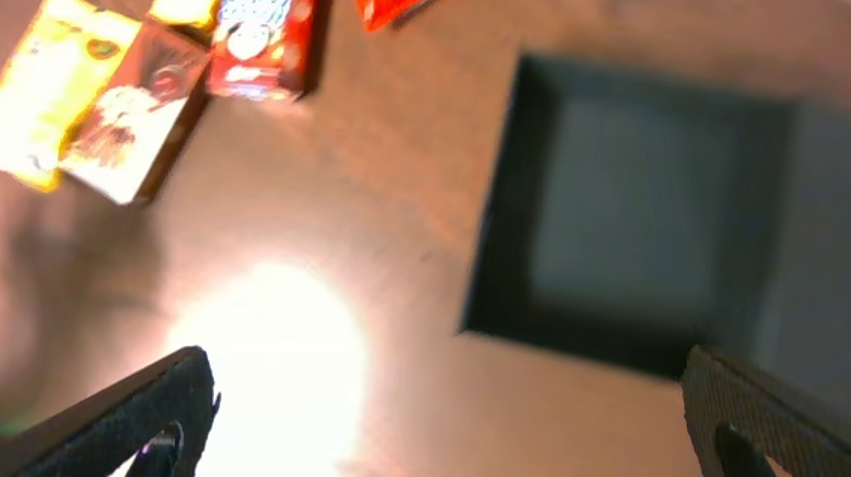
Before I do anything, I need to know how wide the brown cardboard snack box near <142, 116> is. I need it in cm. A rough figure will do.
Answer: 8cm
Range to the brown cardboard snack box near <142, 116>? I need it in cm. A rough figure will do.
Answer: 41cm
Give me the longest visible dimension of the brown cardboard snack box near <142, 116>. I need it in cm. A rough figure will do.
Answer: 15cm
